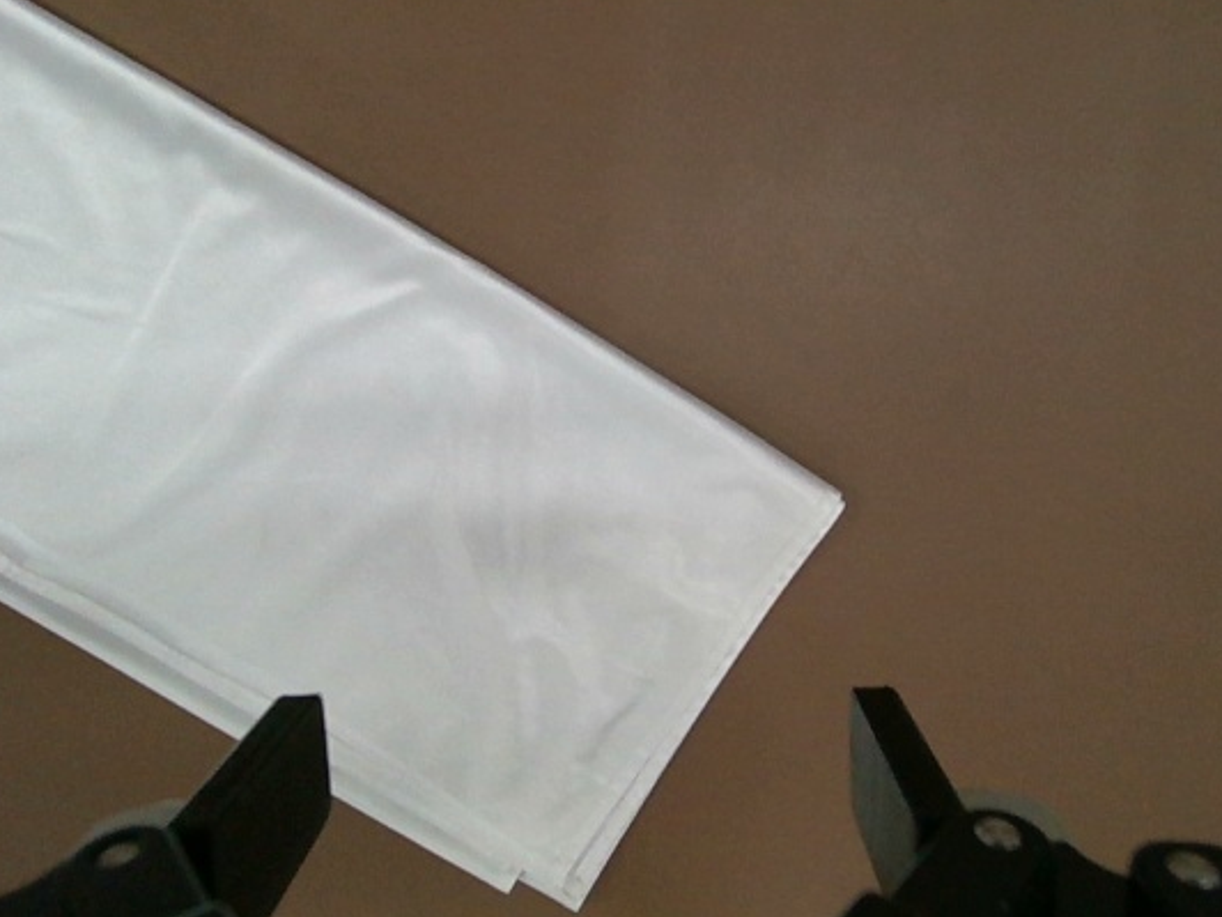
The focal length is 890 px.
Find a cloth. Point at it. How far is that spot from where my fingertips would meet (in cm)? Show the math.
Where the fingertips would meet: pixel (592, 702), depth ~ 16.4 cm
Cloth: pixel (249, 437), depth ~ 58.6 cm
Forward = object depth - fingertip depth = 58.6 - 16.4 = 42.2 cm
Right of the fingertips ~ -25.5 cm
Down from the fingertips ~ -2.0 cm
Distance = sqrt(forward**2 + right**2 + down**2) = sqrt(42.2**2 + (-25.5)**2 + (-2.0)**2) = 49.3 cm
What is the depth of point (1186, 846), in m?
0.100
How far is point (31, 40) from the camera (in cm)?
57.1
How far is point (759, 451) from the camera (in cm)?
57.5
